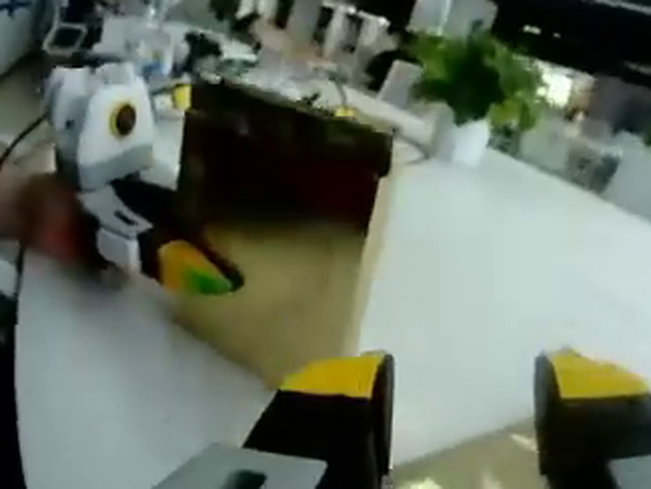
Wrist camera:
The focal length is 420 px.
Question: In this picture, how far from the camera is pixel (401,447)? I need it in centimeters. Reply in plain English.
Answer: From the lens, pixel (401,447) is about 23.9 cm away.

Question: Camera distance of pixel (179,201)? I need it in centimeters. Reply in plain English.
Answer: Measured from the camera, pixel (179,201) is 25.5 cm away.

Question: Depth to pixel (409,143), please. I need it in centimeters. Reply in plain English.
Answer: Pixel (409,143) is at a depth of 106.7 cm.

